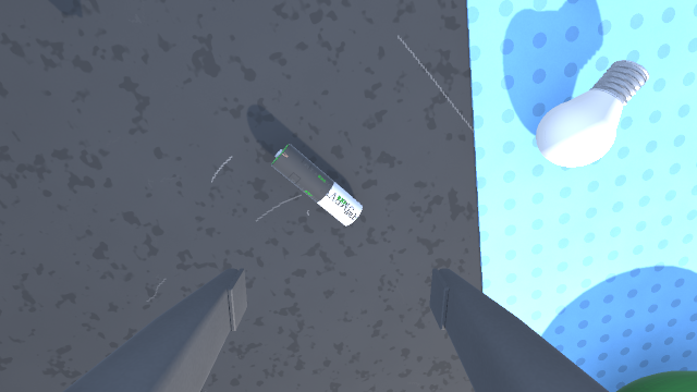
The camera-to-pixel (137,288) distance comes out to 18 cm.
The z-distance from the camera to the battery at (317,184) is 16 cm.
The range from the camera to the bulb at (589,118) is 15 cm.
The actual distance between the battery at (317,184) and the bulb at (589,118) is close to 13 cm.
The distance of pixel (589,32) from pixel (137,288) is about 27 cm.
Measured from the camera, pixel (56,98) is 15 cm away.
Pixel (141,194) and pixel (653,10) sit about 27 cm from each other.
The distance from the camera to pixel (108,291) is 18 cm.
